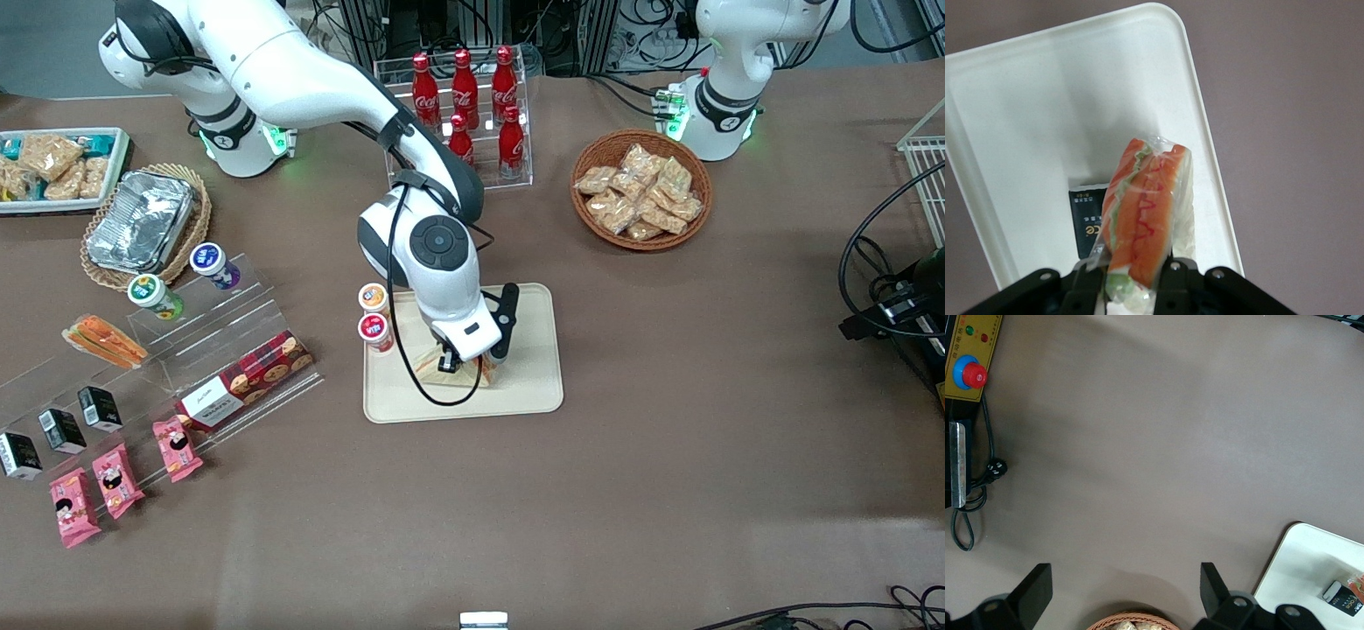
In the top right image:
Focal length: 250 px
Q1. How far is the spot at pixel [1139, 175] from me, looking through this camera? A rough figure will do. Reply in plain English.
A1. Seen from the camera, the spot at pixel [1139, 175] lies at a depth of 17cm.

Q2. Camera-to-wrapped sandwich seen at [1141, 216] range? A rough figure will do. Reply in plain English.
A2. The picture puts the wrapped sandwich seen at [1141, 216] at a depth of 14cm.

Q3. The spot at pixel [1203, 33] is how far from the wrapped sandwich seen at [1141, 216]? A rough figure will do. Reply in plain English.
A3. As the crow flies, the wrapped sandwich seen at [1141, 216] to the spot at pixel [1203, 33] is 21cm.

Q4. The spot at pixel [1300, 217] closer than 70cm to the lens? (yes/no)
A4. Yes.

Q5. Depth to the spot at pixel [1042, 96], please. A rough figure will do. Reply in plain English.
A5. Relative to the camera, the spot at pixel [1042, 96] sits at a depth of 26cm.

